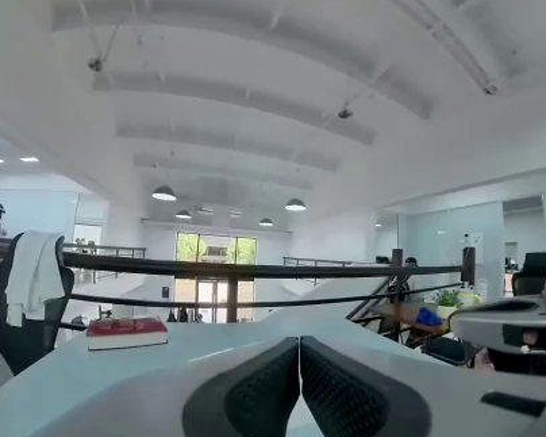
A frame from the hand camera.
> Depth check: is the point at [226, 96] in front of the point at [289, 273] from the camera's point of view?
nope
> How far does the red book @ [127, 333] sit from the point at [226, 96]? I need it in metres.
roughly 3.88 meters
> So how far is the point at [322, 163] from the point at [191, 333]? I need it in metres.
roughly 5.54 meters
> Is distance camera to the point at [379, 342] smaller than 0.3 meters?
nope
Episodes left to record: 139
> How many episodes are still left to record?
139 episodes
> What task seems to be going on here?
Unclear; perhaps handling a book on a table
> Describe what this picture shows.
A wide-angle view from a gripper over a pale table with a red-covered book on it, in a bright office with a vaulted white ceiling, dark railings, hanging lamps and tall windows.
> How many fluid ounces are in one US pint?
There are 16 US fluid ounces in one US pint.
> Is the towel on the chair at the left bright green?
No, the towel is white.
